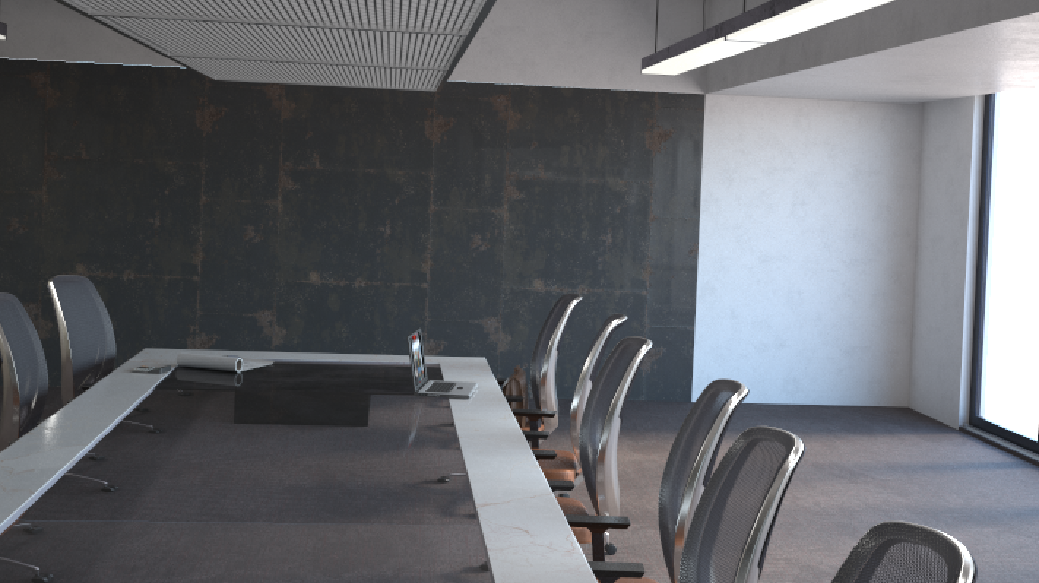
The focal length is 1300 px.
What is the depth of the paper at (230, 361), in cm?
675.6
